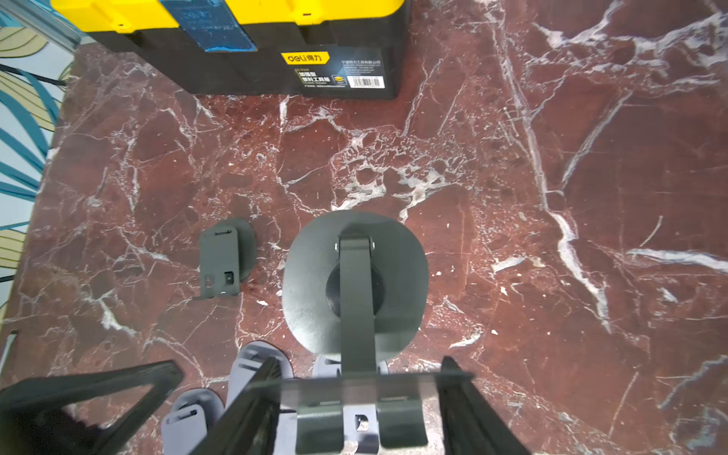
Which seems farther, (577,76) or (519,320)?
(577,76)

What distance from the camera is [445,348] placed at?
0.881ft

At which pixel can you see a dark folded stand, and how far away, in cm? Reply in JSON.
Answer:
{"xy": [222, 256], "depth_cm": 32.4}

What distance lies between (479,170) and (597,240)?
129 mm

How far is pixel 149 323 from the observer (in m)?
0.354

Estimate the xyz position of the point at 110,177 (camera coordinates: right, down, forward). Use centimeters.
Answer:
(-40.3, -7.1, 41.8)

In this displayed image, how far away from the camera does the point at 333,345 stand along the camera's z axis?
146mm

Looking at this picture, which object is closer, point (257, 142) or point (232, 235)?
point (232, 235)

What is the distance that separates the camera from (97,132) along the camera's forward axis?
44.3cm

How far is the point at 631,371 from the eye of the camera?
0.762 feet

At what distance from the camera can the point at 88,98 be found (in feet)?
1.523

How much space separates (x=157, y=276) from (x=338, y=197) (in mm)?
284

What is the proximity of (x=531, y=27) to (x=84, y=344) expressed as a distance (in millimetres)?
721

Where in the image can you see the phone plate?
(354, 387)

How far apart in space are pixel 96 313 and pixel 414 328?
1.582 ft

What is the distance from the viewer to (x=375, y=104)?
333 millimetres

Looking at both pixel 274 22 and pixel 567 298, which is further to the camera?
pixel 567 298

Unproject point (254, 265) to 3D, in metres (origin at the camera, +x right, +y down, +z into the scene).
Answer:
(-0.134, 0.050, 0.333)

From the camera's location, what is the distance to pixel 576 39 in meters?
0.291
